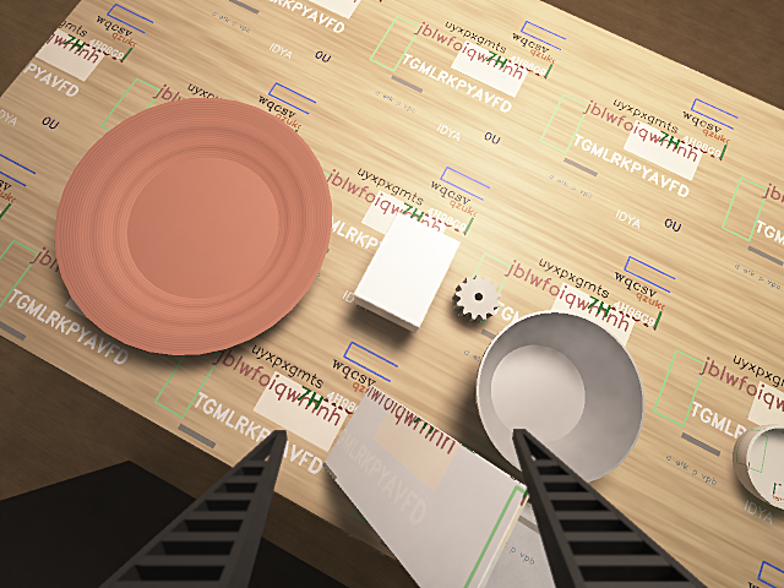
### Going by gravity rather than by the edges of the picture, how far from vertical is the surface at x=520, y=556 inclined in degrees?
90 degrees

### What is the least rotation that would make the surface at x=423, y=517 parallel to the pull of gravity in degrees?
35 degrees

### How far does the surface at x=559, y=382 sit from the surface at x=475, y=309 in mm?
88 mm

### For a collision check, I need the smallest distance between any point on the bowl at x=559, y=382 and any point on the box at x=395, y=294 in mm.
50 mm

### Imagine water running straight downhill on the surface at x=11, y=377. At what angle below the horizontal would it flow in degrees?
0 degrees

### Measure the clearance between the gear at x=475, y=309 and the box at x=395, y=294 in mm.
14 mm

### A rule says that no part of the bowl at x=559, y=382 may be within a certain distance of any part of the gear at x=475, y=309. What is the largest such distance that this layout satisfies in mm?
19 mm

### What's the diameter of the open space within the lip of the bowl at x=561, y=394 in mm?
113 mm

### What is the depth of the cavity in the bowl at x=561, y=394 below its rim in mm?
42 mm

